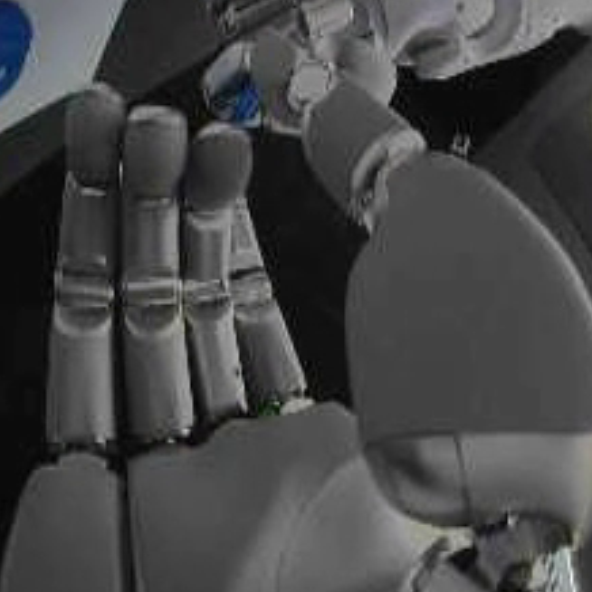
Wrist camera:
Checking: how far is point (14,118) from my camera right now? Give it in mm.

230 mm.

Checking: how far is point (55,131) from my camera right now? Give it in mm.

325 mm.

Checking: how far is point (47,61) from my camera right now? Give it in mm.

222 mm.

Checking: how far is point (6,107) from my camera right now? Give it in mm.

210 mm.

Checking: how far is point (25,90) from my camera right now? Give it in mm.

222 mm.

